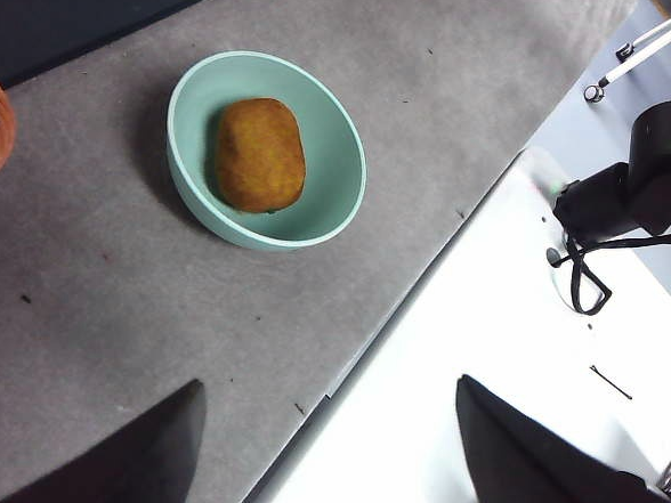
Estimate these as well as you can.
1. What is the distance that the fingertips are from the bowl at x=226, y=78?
24.4 cm
